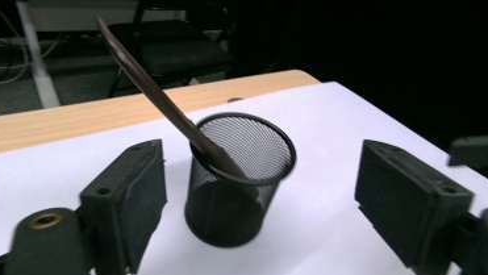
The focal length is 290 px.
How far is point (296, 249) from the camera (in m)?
0.291
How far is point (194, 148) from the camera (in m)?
0.223
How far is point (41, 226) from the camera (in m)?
0.064
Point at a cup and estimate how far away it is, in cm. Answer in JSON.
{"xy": [228, 199], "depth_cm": 22.9}
